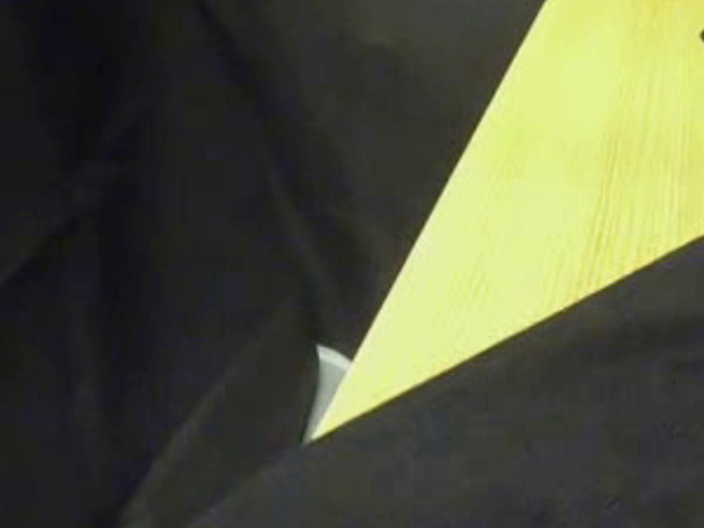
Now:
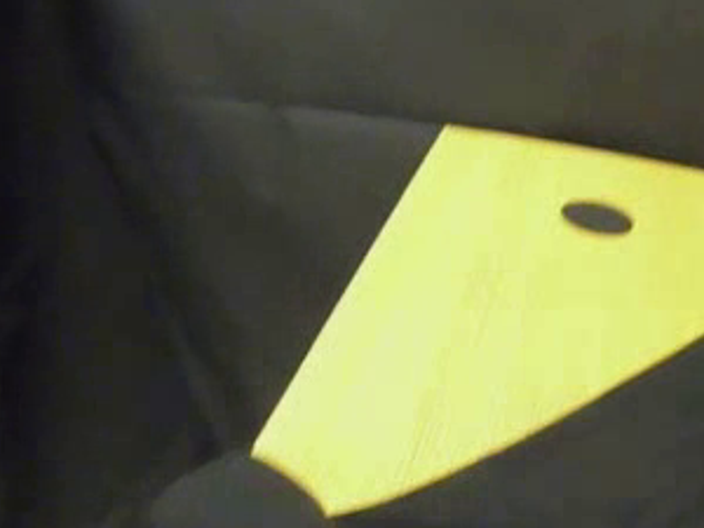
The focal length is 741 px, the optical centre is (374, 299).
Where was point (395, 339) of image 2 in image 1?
[555, 138]
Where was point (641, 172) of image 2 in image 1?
out of view
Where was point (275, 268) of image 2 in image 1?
[386, 124]
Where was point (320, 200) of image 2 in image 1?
[434, 50]
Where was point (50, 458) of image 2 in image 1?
[153, 324]
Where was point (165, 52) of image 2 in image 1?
out of view
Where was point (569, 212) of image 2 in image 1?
out of view
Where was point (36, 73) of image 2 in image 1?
out of view
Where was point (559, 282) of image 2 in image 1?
out of view
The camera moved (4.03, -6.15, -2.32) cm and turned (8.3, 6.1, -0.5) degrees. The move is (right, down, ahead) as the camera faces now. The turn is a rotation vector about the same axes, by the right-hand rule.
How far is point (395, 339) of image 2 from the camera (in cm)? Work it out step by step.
Match in image 1: (555, 138)
Lens distortion: too large to triangulate
Depth by eye ≈ 39.3 cm
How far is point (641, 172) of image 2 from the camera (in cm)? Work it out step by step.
Match in image 1: out of view, so can't triangulate
Depth by eye ≈ 60.6 cm
